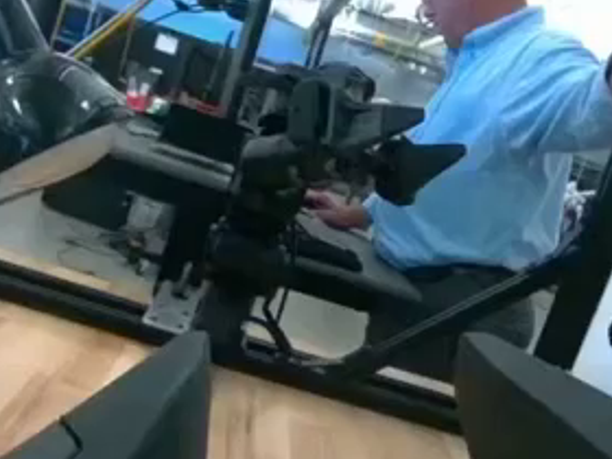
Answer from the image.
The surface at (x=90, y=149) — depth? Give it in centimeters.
54.8 cm

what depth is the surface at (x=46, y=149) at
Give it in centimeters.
51.4 cm

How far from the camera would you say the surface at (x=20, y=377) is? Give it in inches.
24.1 in

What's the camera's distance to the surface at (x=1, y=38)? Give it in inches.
20.5 in

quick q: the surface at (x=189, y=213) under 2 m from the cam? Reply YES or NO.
YES

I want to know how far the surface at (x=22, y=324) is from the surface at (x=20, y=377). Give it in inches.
5.0 in

